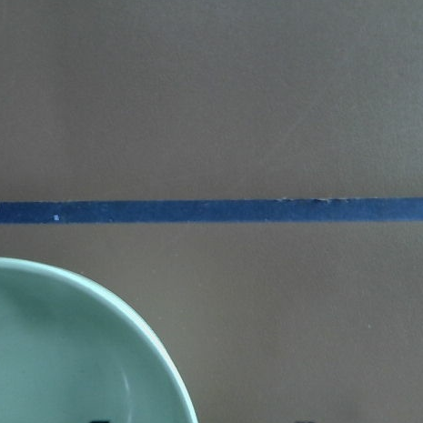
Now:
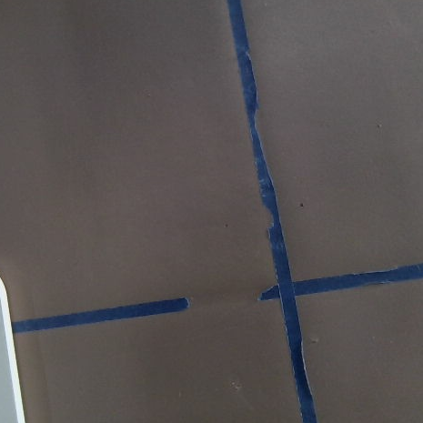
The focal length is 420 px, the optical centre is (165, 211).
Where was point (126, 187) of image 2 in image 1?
out of view
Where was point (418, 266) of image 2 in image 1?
[0, 207]
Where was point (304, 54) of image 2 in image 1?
out of view
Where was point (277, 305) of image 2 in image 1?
out of view
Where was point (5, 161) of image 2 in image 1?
out of view
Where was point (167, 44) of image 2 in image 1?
out of view
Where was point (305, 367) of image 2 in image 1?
out of view
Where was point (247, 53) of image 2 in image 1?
out of view
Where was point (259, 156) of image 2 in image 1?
out of view
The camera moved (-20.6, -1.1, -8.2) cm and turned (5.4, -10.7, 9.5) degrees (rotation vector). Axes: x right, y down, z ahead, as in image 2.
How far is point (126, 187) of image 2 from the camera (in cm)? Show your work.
Same point in image 1: out of view, so can't triangulate
Depth by eye ≈ 33.2 cm
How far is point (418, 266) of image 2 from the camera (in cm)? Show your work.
Same point in image 1: (0, 207)
Lens distortion: small
Corrected for the turn = (0, 207) rotated by (-5.4, 10.7, -9.5) degrees = (89, 266)
Shift in x = 89 - 418 = -329 px
Pixels from centre = 89 - 165 = -76 px
Depth = (focal length × move right - pixels from centre × move ahead) / shift = (420 × (-20.6) - (-76) × (-8.2)) / (-329) = (-8652 - 623.2) / (-329) = -9275.2 / (-329) = 28.2 cm
